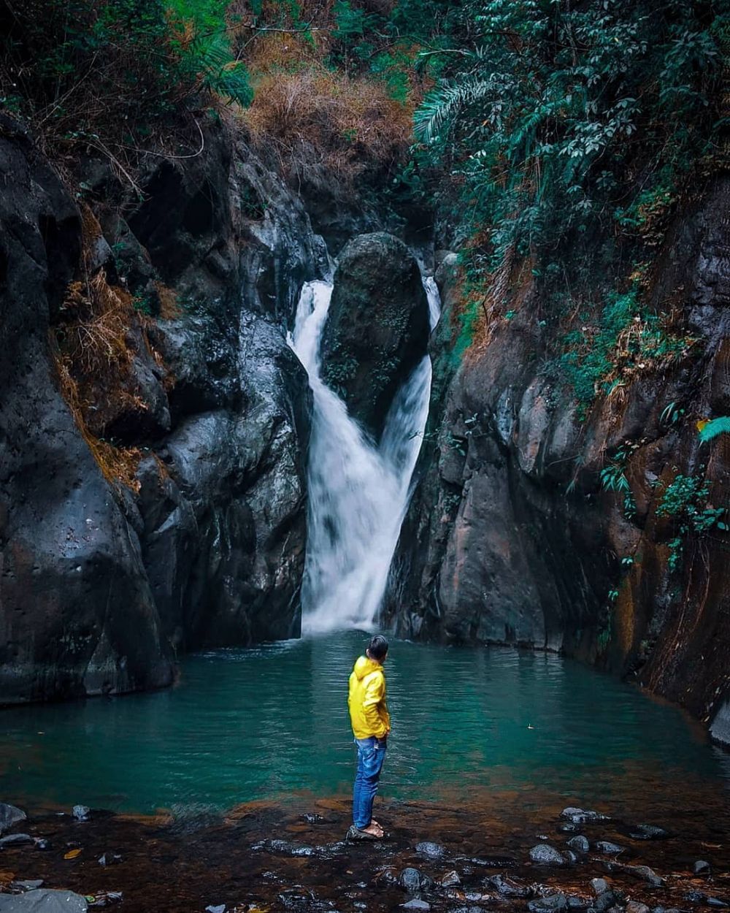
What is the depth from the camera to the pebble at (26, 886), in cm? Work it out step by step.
Opposite edges: (9, 887), (43, 885)
Real span across the view ≈ 17.8 cm
Apparent span = √((43 − 9)² + (887 − 885)²) = 34 px
Focal length ≈ 850 px
Depth = focal length × real span / apparent span = 850 × 17.8 / 34 = 445.0 cm
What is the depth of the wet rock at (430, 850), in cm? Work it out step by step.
Opposite edges: (415, 847), (445, 853)
Real span across the view ≈ 18.6 cm
Apparent span = √((445 − 415)² + (853 − 847)²) = 31 px
Depth = focal length × real span / apparent span = 850 × 18.6 / 31 = 510.0 cm
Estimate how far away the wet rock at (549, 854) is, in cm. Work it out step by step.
Opposite edges: (529, 854), (564, 858)
Real span across the view ≈ 20.5 cm
Apparent span = √((564 − 529)² + (858 − 854)²) = 35 px
Depth = focal length × real span / apparent span = 850 × 20.5 / 35 = 497.9 cm
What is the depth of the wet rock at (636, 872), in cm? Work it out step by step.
Opposite edges: (610, 861), (664, 884)
Real span across the view ≈ 32.4 cm
Apparent span = √((664 − 610)² + (884 − 861)²) = 59 px
Depth = focal length × real span / apparent span = 850 × 32.4 / 59 = 466.8 cm
